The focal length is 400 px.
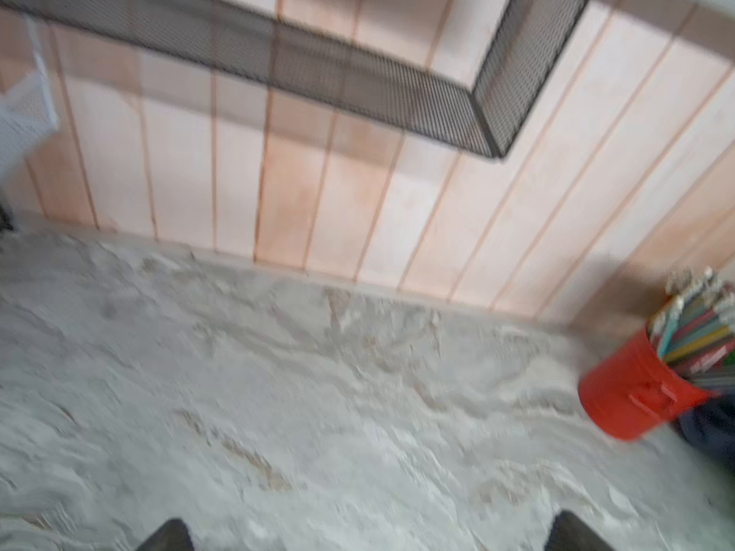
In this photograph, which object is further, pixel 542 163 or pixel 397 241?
pixel 397 241

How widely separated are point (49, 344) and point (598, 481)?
1.852 ft

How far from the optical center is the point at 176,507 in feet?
0.993

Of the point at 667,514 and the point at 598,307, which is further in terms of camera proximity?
the point at 598,307

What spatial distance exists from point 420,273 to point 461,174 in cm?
13.6

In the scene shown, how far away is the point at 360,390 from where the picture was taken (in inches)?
16.29

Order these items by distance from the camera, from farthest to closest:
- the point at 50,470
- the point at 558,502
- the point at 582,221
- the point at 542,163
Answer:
the point at 582,221, the point at 542,163, the point at 558,502, the point at 50,470

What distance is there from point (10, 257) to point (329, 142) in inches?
13.51

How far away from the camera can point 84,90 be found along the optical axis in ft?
1.231

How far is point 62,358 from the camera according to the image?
14.06 inches

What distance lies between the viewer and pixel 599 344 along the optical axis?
0.566m

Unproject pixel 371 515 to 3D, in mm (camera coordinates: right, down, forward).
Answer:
(4, 198, 334)

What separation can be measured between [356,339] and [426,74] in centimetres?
26.1

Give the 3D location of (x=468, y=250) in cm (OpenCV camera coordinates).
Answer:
(12.9, -2.8, 51.1)

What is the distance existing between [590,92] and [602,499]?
38.8 cm

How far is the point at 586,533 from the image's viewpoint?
0.078 meters

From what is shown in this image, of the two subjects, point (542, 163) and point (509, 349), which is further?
point (509, 349)

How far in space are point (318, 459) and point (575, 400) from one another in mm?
330

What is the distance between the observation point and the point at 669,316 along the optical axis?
39.8 centimetres

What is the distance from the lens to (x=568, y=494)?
396mm

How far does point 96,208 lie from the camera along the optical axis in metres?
0.451

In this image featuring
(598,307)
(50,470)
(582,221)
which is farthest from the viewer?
(598,307)

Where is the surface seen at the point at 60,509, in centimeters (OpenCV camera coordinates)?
(-22.7, 16.3, 28.3)
